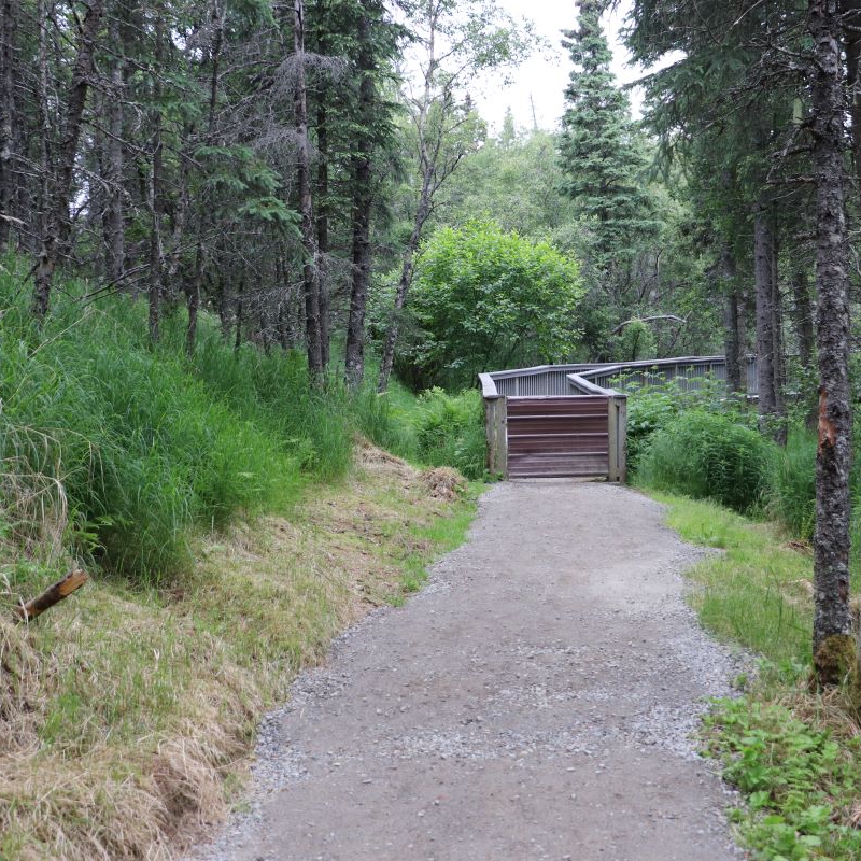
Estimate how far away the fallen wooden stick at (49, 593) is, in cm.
374.6
